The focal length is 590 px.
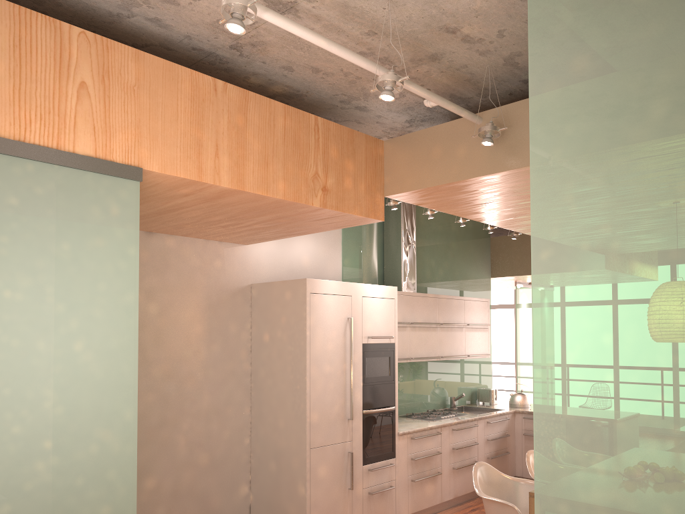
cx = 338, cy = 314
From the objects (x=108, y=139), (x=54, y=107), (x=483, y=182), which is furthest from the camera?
(x=483, y=182)

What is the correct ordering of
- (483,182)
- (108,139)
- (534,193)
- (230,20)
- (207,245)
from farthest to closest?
(207,245)
(483,182)
(108,139)
(534,193)
(230,20)

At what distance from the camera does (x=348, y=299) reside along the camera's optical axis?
5131 millimetres

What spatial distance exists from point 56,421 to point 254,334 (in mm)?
2758

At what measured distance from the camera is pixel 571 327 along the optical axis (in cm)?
217

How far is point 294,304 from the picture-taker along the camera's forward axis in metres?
4.87

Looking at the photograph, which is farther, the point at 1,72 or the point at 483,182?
the point at 483,182

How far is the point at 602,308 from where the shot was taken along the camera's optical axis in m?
2.10

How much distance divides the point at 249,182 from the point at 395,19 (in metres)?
1.14

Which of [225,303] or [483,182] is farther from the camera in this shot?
[225,303]

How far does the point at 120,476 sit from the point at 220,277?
2.54m

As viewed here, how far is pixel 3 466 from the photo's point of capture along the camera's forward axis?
237cm

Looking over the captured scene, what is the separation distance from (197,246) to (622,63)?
3564 mm

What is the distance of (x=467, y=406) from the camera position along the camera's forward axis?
300 inches

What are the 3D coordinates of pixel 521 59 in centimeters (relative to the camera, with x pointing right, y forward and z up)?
(106, 340, 146)

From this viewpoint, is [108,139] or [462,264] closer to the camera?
[108,139]

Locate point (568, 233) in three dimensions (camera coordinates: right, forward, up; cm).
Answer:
(85, 219, 30)

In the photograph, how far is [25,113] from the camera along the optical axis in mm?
2467

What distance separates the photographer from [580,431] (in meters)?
2.14

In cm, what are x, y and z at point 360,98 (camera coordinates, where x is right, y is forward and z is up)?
(15, 395, 144)

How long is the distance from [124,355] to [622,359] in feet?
6.90

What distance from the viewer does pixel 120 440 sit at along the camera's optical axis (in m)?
2.73

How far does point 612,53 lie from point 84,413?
2554 mm
